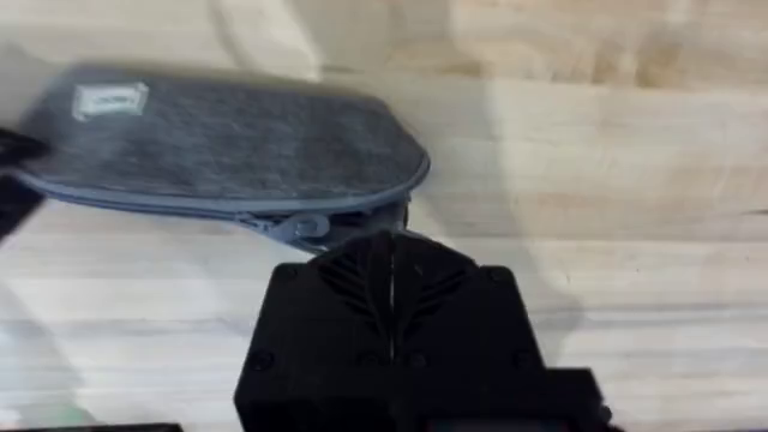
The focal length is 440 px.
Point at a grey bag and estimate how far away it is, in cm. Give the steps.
Pixel: (300, 163)
Opposite edges: (40, 139), (419, 183)
Span in pixels = sqrt((419 - 40)**2 + (183 - 139)**2) = 382 px
Real span ~ 21.0 cm
Distance from the camera = focal length * real span / span in pixels = 440 * 21.0 / 382 = 24.2 cm
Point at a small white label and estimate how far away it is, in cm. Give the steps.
Pixel: (115, 97)
Opposite edges: (73, 103), (146, 100)
Span in pixels = sqrt((146 - 73)**2 + (103 - 100)**2) = 73 px
Real span ~ 4.3 cm
Distance from the camera = focal length * real span / span in pixels = 440 * 4.3 / 73 = 25.9 cm
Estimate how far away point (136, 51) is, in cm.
27.5
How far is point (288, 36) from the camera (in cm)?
27.9
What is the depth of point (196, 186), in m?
0.232
